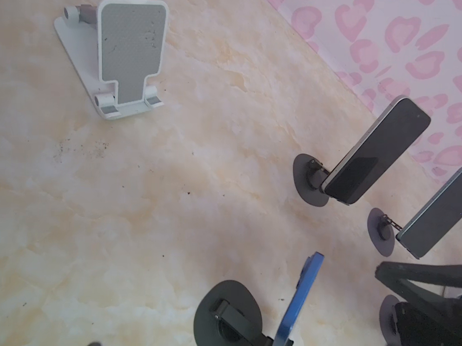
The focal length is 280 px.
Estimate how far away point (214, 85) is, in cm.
39.1
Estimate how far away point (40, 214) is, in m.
0.236
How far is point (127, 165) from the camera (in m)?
0.289
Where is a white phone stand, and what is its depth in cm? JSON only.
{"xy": [113, 37], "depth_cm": 23.5}
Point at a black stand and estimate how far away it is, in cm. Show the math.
Location: (310, 173)
Edges: (310, 155), (311, 204)
Apparent span = √((311 − 310)² + (204 − 155)²) = 49 px
Physical span ≈ 7.7 cm
Depth = focal length × physical span ÷ apparent span = 280 × 7.7 ÷ 49 = 44.0 cm
